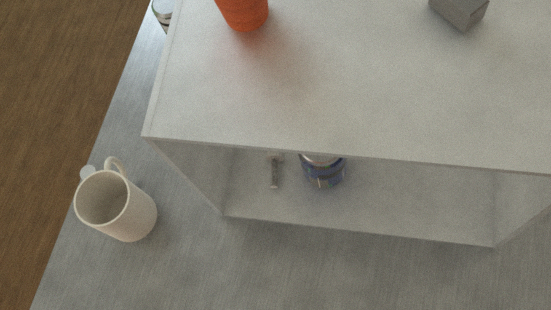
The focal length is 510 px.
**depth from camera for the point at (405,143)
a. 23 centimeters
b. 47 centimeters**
b

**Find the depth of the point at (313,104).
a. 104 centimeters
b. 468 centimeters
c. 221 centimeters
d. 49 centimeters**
d

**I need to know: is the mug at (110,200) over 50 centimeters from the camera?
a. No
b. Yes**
b

